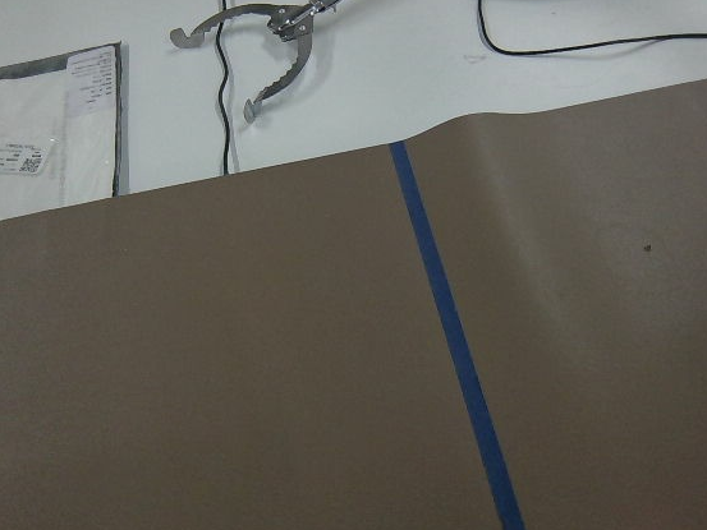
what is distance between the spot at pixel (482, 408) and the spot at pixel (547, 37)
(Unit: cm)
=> 42.9 centimetres
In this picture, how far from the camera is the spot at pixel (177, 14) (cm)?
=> Close to 64.4 centimetres.
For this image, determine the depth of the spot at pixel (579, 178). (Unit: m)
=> Roughly 0.367 metres from the viewpoint.
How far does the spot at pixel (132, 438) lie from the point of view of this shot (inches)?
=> About 12.3 inches.
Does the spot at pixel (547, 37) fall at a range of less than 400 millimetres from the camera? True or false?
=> false
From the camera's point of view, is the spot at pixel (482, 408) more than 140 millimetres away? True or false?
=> true
